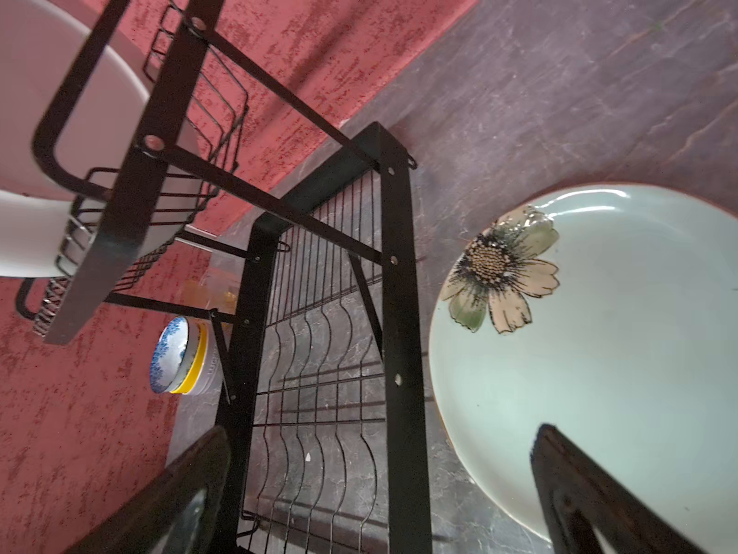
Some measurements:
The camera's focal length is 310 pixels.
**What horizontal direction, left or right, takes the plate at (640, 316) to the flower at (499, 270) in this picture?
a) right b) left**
b) left

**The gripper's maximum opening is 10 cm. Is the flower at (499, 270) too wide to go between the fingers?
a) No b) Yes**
a) No

